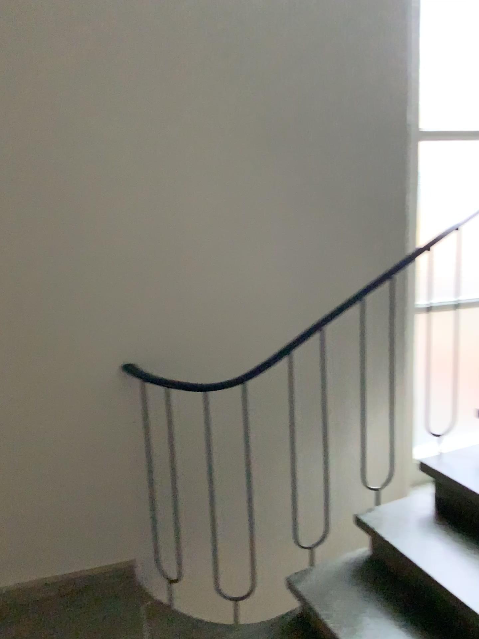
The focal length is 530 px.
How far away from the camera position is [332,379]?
7.79 ft

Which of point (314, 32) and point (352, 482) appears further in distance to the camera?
point (352, 482)

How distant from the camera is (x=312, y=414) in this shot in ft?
7.79

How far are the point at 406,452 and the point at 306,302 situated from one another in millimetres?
761

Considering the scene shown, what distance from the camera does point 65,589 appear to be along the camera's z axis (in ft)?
7.02

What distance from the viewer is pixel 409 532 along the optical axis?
1.95m

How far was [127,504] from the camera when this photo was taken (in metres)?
2.20

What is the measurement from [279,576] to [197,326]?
1258 millimetres

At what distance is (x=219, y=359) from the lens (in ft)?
7.26

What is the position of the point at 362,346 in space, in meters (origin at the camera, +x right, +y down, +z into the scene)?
(0.55, 0.15, 2.38)

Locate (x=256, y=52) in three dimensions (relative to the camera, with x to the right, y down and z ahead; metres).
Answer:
(0.07, -1.00, 2.04)

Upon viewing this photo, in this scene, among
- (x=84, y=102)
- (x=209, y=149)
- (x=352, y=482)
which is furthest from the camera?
(x=352, y=482)

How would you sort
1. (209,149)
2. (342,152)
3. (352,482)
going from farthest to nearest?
(352,482)
(342,152)
(209,149)

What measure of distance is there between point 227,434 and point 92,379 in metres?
0.62

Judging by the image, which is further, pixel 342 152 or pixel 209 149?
pixel 342 152

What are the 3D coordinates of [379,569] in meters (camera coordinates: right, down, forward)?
(0.52, 0.95, 1.98)

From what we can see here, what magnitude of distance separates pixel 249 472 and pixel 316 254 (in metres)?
0.99

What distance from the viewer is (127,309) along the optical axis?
6.79 feet

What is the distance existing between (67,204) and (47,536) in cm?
131

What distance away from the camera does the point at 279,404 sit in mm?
2322

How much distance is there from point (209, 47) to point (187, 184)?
1.67ft

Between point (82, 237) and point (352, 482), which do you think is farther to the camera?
point (352, 482)

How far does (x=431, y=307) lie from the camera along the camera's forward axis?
210 centimetres
